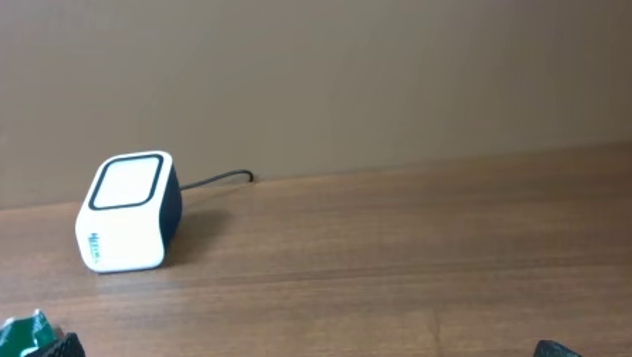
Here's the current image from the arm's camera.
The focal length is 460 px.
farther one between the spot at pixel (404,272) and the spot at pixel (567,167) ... the spot at pixel (567,167)
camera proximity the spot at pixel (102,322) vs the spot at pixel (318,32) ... the spot at pixel (102,322)
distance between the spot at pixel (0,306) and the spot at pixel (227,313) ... 9.5 in
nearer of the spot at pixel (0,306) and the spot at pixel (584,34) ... the spot at pixel (0,306)
